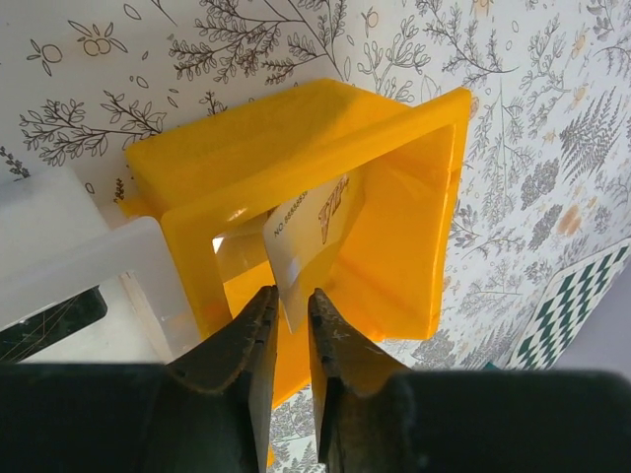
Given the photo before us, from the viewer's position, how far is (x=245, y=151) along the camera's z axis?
153 millimetres

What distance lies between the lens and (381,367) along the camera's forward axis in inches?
3.08

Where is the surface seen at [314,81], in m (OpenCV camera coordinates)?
(-0.001, -0.074, 0.204)

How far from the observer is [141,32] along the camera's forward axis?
150 mm

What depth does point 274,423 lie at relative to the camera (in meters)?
0.34

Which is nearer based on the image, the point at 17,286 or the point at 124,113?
the point at 17,286

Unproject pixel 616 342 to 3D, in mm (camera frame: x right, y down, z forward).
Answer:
(627, 221, 900)

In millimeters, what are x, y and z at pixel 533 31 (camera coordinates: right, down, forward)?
(150, -142, 298)

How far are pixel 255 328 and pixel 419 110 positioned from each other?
0.305 feet

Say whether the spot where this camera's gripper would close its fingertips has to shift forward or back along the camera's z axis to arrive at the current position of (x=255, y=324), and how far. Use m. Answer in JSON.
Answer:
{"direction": "back", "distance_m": 0.048}

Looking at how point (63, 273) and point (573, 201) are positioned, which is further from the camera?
point (573, 201)

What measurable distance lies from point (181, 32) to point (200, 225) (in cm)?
9.1

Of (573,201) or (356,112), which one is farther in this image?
(573,201)

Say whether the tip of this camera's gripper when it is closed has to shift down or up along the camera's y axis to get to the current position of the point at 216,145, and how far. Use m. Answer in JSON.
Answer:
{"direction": "up", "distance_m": 0.055}

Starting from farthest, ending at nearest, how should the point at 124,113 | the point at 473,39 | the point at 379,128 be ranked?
the point at 473,39, the point at 124,113, the point at 379,128

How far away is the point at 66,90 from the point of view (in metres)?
0.14

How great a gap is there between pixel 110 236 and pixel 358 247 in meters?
0.17

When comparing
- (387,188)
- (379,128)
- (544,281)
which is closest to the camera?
(379,128)

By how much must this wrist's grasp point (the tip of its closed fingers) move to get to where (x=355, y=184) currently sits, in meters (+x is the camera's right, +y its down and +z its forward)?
(0.027, -0.044, 0.050)

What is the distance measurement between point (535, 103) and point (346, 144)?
285mm

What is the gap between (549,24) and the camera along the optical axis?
307 millimetres

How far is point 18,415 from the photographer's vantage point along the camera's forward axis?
30 millimetres

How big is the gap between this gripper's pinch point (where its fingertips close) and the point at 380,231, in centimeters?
8.8

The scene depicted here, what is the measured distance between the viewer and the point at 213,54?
0.17m

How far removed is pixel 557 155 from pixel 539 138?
5.4 centimetres

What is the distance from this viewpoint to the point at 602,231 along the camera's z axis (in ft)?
2.16
